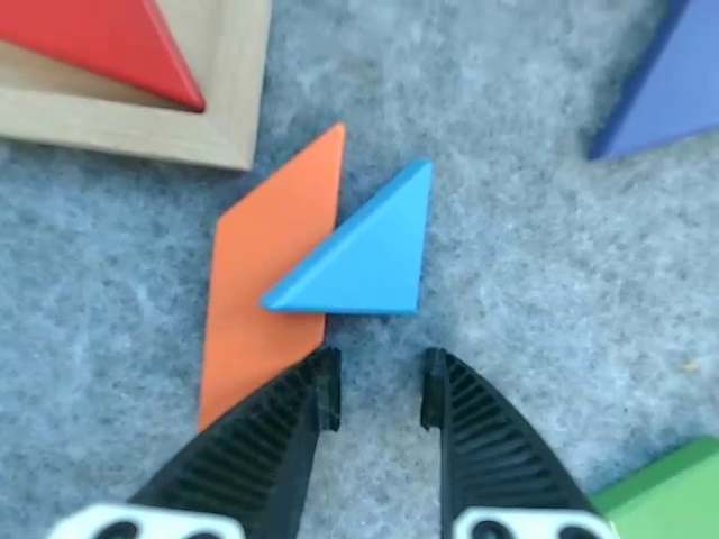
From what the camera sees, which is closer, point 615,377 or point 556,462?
point 556,462

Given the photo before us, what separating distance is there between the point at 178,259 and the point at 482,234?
0.069 meters

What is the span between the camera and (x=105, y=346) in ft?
0.376

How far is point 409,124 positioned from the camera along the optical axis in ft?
0.374

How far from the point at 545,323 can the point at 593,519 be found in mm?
52

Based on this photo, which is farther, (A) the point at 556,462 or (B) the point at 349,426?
(B) the point at 349,426

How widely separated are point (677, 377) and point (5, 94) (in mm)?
160

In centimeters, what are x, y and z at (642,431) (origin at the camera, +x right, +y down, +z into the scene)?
(6.6, 3.9, 12.4)

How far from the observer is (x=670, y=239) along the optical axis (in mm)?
121

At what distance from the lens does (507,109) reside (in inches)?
4.54

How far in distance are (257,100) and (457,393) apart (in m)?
0.074

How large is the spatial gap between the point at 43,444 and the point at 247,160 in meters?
0.080

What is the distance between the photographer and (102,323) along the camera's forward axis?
114 mm

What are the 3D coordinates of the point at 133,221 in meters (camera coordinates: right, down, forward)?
(-0.053, -0.011, 0.113)

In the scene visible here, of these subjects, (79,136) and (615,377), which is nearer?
(79,136)

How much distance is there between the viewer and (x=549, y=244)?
0.119 m

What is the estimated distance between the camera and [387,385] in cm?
11.9

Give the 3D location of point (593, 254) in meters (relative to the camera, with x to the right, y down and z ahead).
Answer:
(0.052, -0.004, 0.120)

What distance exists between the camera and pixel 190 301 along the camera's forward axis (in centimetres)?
11.5

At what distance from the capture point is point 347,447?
12.0 cm

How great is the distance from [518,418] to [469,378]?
0.046 feet
